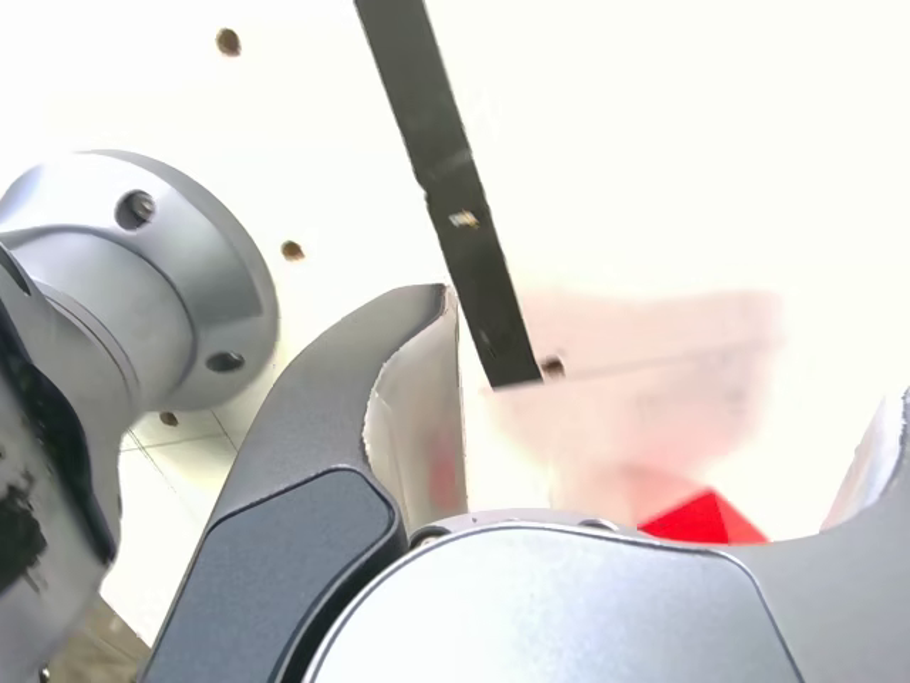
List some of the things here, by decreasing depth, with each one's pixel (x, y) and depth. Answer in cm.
red block: [708, 517]; 22.4 cm
black flat strip: [405, 50]; 15.9 cm

